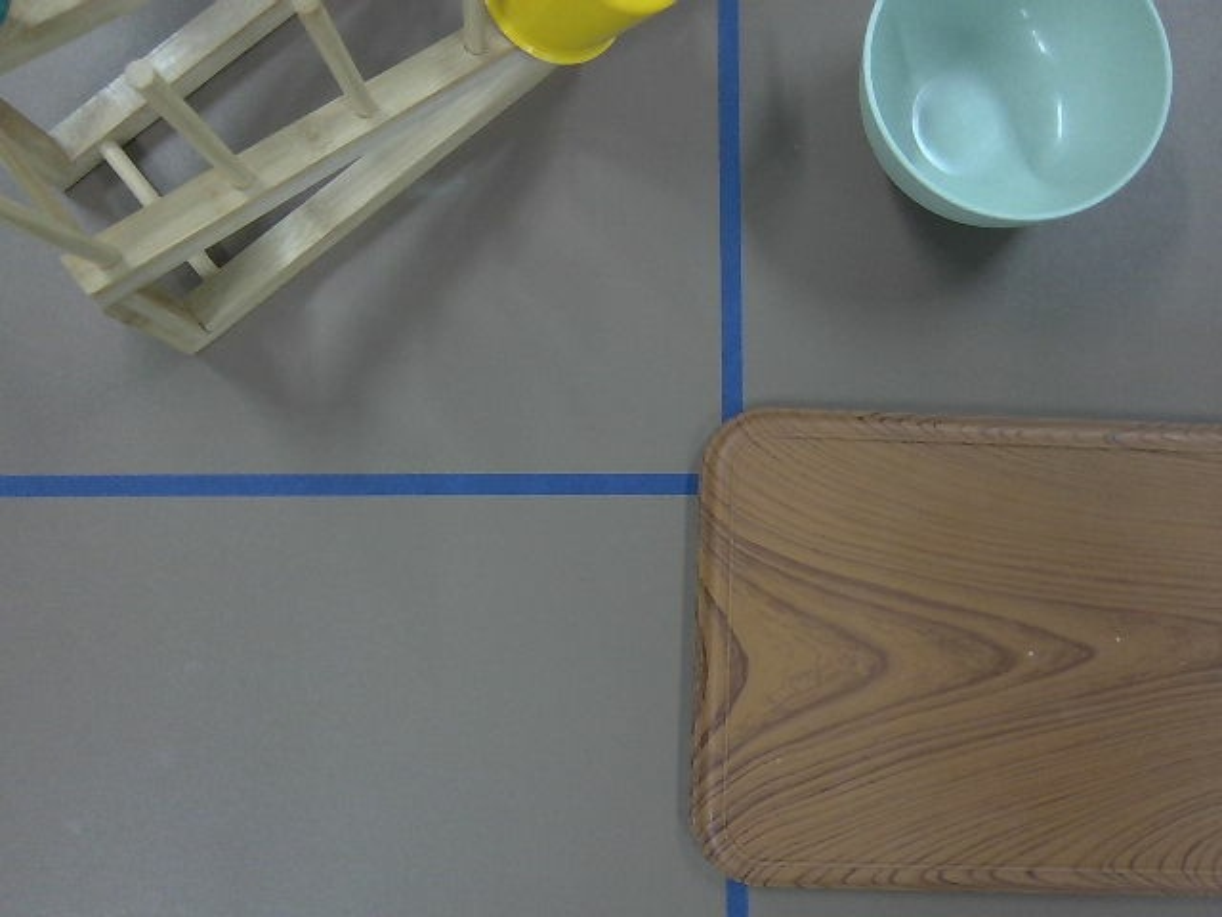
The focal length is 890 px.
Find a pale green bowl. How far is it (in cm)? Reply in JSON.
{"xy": [1012, 113], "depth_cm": 42.7}
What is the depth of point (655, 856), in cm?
40.4
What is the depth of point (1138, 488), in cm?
41.1
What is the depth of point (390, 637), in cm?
40.9
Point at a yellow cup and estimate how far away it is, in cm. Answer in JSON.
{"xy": [554, 29], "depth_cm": 36.4}
